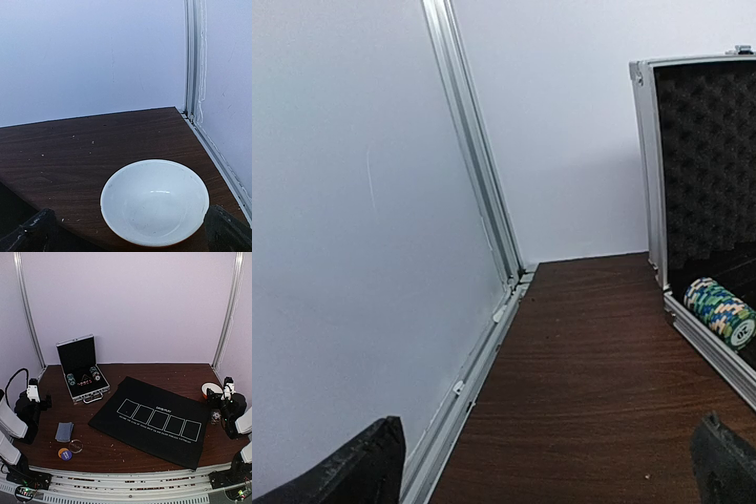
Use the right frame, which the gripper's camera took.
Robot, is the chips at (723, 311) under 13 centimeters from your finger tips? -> No.
